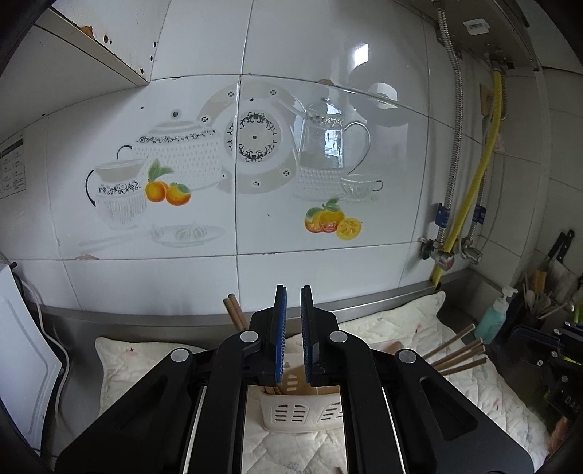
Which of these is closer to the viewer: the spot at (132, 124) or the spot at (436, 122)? the spot at (132, 124)
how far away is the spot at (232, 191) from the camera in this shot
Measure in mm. 286 millimeters
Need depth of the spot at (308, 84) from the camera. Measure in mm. 257 millimeters
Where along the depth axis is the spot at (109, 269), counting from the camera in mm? 267 millimeters
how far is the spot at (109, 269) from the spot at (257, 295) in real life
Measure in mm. 254 millimeters
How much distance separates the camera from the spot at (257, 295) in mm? 357 millimeters
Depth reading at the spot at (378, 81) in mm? 277 millimeters
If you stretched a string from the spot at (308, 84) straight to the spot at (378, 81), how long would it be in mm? 120 millimeters
